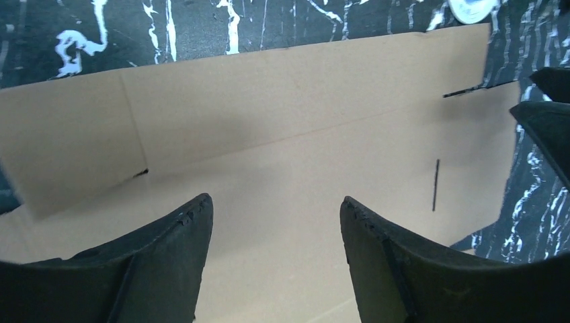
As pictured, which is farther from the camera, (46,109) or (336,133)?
(336,133)

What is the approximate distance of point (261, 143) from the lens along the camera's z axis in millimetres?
200

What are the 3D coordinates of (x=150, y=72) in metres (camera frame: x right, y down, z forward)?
(-0.071, -0.051, 0.160)

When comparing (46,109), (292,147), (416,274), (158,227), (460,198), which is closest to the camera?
(416,274)

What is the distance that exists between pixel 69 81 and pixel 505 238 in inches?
20.30

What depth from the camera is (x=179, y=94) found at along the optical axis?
0.555 ft

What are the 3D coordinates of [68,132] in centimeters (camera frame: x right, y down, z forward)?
(-11.1, -1.6, 15.0)

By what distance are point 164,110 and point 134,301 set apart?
12.2 cm

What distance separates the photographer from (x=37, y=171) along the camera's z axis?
0.149 metres

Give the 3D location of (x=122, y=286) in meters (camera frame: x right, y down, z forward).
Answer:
(-0.035, 0.028, 0.065)

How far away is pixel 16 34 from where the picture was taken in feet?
0.434

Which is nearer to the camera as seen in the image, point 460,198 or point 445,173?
point 445,173

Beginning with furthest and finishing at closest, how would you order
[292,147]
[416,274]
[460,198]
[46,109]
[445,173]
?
[460,198]
[445,173]
[292,147]
[46,109]
[416,274]

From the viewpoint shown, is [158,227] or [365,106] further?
[365,106]

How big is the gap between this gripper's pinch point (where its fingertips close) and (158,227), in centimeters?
6.4

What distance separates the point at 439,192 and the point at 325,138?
0.165m

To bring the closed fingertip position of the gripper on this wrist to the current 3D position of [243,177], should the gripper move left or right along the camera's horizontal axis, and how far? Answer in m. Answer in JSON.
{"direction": "left", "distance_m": 0.023}

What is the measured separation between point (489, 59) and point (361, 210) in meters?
0.269

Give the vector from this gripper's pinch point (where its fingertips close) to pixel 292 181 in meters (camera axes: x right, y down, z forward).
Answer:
(0.012, -0.005, 0.070)

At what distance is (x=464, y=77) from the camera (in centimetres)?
27.4

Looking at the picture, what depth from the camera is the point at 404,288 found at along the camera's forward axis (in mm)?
73

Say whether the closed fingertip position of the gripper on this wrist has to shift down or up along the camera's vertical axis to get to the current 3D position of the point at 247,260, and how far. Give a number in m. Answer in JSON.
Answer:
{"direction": "down", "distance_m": 0.056}

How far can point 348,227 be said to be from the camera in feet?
0.430

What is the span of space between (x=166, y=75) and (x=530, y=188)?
0.476m

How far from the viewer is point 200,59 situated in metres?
0.169

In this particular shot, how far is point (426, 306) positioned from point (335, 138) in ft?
0.565

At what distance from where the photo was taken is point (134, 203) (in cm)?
17.4
